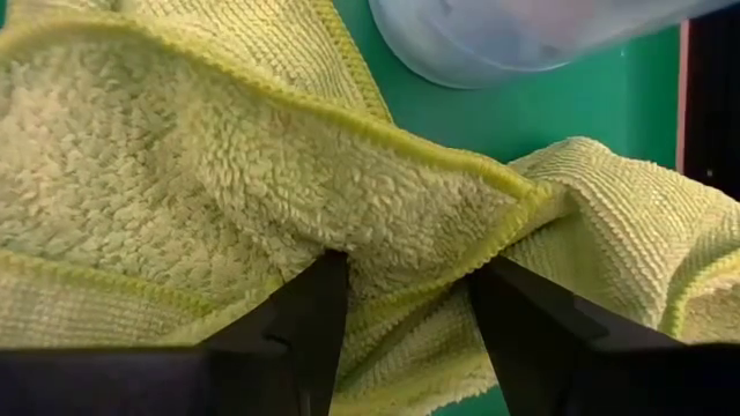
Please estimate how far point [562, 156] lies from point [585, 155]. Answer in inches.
About 0.2 in

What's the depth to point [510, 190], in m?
About 0.086 m

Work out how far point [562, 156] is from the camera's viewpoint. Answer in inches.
About 4.0 in

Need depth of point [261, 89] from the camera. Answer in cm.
About 8.0 cm

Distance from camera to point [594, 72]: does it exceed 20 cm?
No

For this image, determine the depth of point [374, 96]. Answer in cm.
About 9.7 cm

